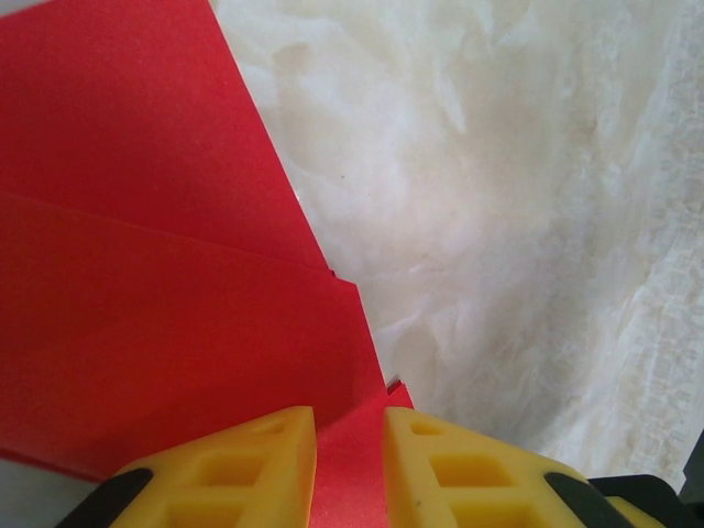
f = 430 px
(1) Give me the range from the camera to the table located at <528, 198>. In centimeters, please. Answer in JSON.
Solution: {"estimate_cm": 14.1}
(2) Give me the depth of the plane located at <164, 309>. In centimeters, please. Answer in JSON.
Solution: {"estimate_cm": 7.0}
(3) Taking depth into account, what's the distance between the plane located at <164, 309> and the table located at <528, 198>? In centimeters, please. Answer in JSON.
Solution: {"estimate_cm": 11.8}
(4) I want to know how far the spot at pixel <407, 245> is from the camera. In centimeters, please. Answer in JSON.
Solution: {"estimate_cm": 10.7}
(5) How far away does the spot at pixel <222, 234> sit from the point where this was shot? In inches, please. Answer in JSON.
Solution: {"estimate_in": 2.9}
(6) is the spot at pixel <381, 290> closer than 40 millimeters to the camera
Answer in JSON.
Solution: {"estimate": false}
